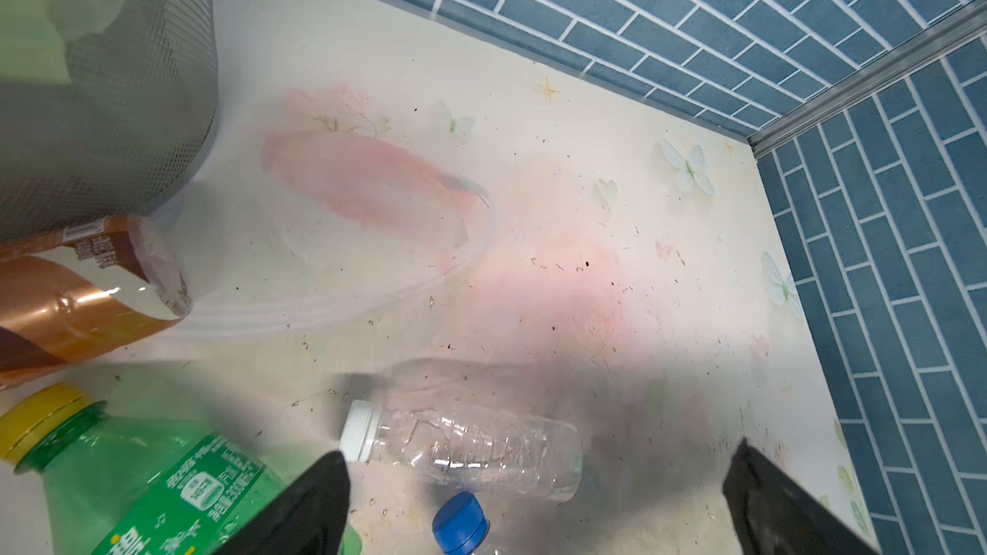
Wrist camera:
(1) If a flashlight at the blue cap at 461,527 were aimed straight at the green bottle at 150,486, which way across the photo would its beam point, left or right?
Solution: left
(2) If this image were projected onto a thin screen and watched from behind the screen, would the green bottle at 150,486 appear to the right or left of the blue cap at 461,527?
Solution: right
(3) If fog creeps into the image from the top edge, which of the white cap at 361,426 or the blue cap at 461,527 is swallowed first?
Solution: the white cap
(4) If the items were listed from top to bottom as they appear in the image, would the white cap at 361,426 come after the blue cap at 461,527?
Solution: no
